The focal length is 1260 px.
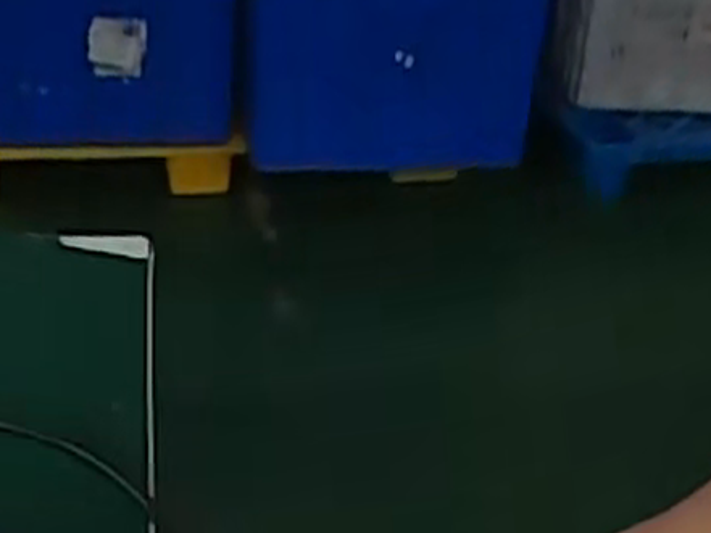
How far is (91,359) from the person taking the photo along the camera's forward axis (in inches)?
31.34

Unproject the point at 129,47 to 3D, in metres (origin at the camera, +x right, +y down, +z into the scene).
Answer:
(-0.388, -0.375, 2.181)

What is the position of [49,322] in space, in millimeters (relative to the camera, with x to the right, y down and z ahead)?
(-190, 35, 777)

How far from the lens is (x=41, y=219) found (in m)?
2.41

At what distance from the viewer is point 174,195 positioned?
7.965 ft

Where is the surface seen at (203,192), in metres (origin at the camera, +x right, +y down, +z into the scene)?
(-0.295, -0.143, 2.459)

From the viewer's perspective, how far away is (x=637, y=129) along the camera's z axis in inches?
102.04

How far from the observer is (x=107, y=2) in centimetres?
246.4

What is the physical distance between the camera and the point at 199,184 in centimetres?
246.7

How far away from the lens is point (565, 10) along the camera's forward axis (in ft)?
9.07

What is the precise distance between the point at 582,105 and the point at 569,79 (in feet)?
0.21

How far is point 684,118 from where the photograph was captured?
8.648 feet

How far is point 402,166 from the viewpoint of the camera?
2.59 metres
